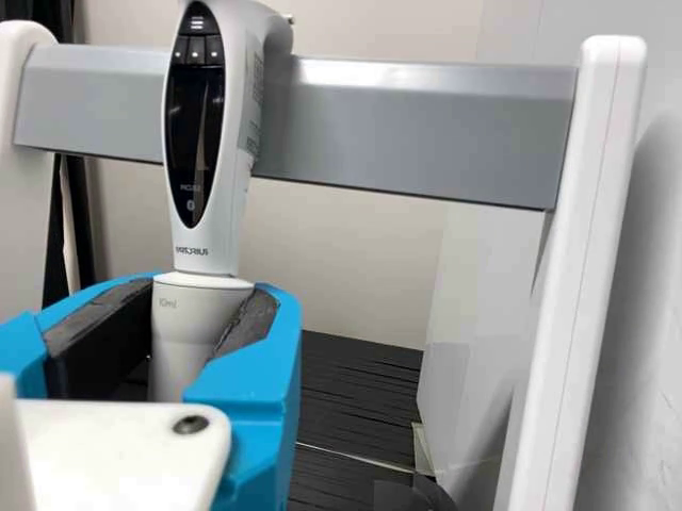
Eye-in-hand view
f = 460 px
- Tell which is farther away: the spot at x=180, y=318 or the spot at x=531, y=21. Format: JSON
- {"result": "spot at x=531, y=21"}
- Work out which of the spot at x=483, y=367 and the spot at x=612, y=113 is closer to the camera. Format: JSON
- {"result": "spot at x=612, y=113"}
- What's the camera depth reading for the spot at x=643, y=126? (in mm) A rough figure will do. Format: JSON
- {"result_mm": 186}
- If you measured straight from the spot at x=643, y=126 to the spot at x=483, y=367 with a ruler, what would you get? (in mm) A rough figure will do. Format: JSON
- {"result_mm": 194}
- Estimate the distance that separates the spot at x=449, y=463 and the spot at x=180, y=318. (in mm) A rough figure will do. Format: JSON
- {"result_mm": 338}
- I'd like the distance from the camera to the spot at x=449, y=463. (in mm) A rough figure will do. Format: JSON
- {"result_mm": 388}
- Measure how far the spot at x=612, y=113 and the spot at x=428, y=489 are from each other. (in mm) A rough figure will do. Format: JSON
- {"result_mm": 269}
- Distance of the spot at x=428, y=489 from the lens? (in mm) A rough figure will do. Format: JSON
- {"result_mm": 322}
